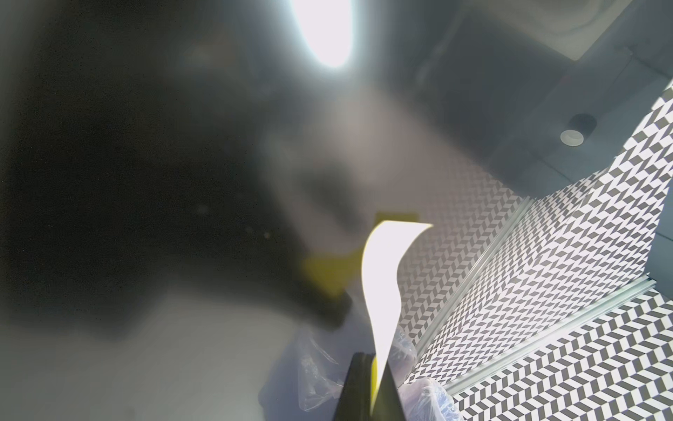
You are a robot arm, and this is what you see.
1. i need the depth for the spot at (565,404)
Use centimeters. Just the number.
63.0
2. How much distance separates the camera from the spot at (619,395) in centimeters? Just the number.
59.0
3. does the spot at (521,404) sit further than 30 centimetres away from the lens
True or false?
True
